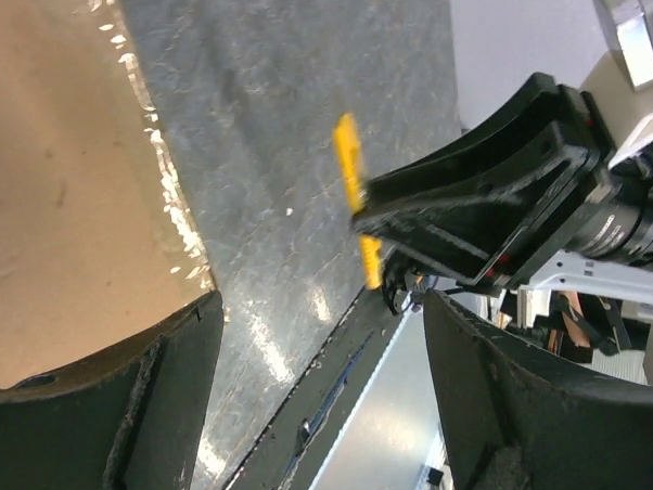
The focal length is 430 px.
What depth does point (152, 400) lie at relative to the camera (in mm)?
88

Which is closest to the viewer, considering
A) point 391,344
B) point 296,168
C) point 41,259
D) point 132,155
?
point 41,259

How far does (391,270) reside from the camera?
0.525 metres

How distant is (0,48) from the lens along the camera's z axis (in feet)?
0.506

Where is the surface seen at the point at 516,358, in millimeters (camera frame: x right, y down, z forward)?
(38, 23, 84)

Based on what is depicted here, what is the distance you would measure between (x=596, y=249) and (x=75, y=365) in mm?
243

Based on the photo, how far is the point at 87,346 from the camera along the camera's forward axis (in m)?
0.197

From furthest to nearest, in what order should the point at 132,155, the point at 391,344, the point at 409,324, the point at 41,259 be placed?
the point at 409,324 → the point at 391,344 → the point at 132,155 → the point at 41,259

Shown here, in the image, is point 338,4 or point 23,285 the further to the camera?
point 338,4

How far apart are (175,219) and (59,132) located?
0.228 feet

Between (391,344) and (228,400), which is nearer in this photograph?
(228,400)

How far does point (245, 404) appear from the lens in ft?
1.134

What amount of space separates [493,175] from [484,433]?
150mm

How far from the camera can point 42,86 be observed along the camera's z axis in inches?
6.57

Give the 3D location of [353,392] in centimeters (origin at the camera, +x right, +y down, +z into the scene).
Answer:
(3.1, 17.2, 49.5)

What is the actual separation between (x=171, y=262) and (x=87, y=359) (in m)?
0.148

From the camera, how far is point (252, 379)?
0.349 m

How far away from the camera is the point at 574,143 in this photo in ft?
0.591

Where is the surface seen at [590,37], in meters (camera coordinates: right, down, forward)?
(0.379, -0.298, 0.601)

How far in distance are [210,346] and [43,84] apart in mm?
127

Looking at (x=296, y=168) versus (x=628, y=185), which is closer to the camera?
(x=628, y=185)

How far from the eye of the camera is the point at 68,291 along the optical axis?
187mm

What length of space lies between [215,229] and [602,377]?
0.849 feet
